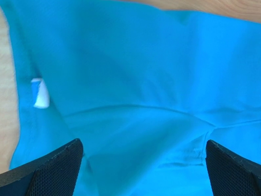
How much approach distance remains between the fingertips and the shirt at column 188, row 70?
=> 10.5 centimetres along the approach axis.
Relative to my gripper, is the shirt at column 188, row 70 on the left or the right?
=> Looks like right.
